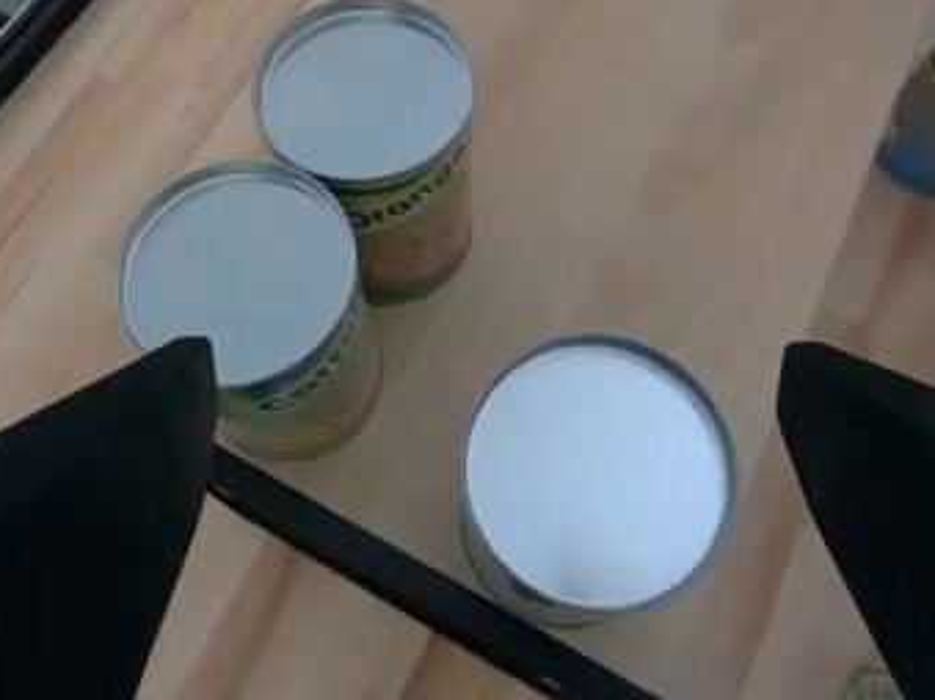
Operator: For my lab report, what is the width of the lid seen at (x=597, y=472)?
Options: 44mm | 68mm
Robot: 68mm
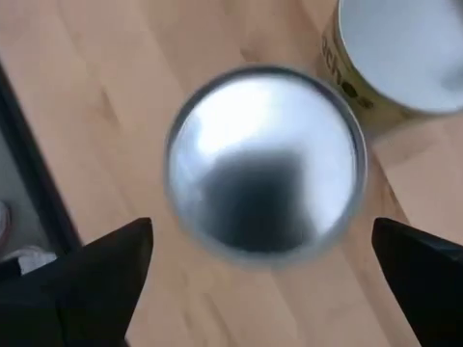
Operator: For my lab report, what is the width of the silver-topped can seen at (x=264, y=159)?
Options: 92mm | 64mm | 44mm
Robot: 64mm
